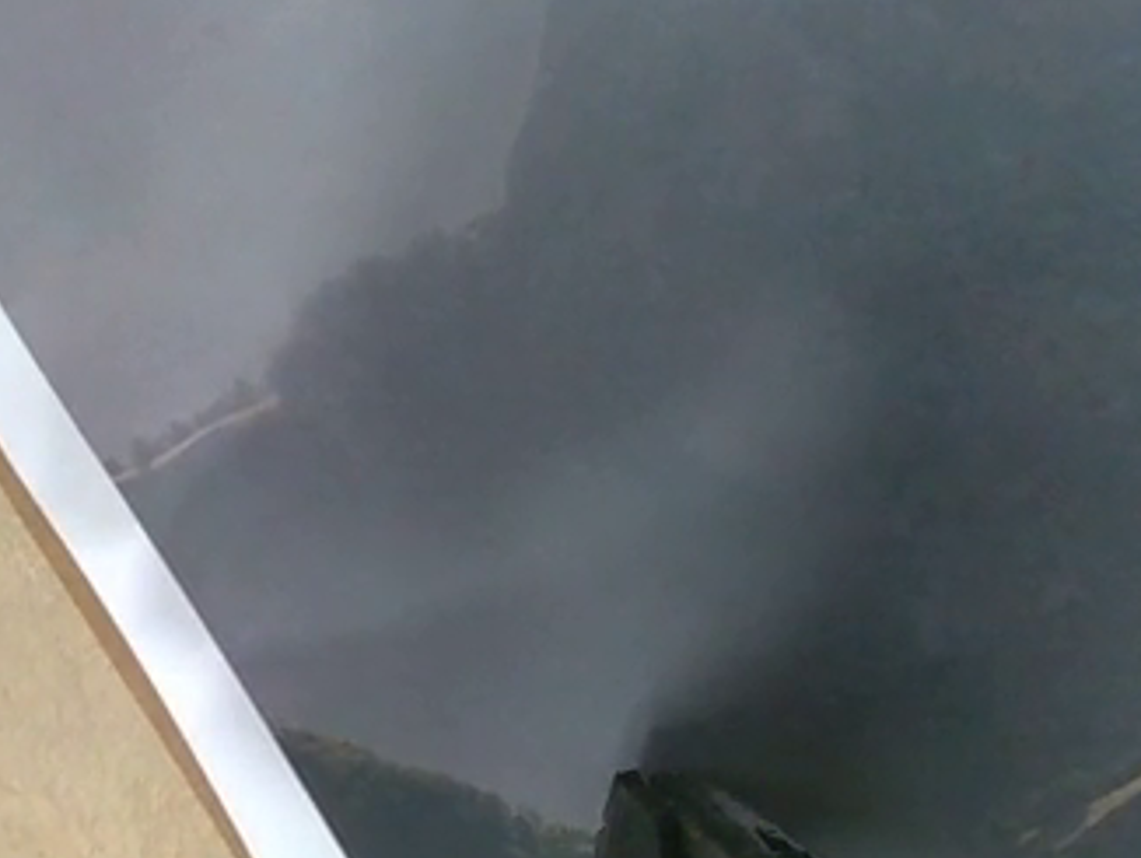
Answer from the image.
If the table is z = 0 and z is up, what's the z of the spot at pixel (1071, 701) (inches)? approximately 0.0 in
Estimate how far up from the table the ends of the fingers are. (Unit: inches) approximately 0.9 in
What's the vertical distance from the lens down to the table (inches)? approximately 4.7 in
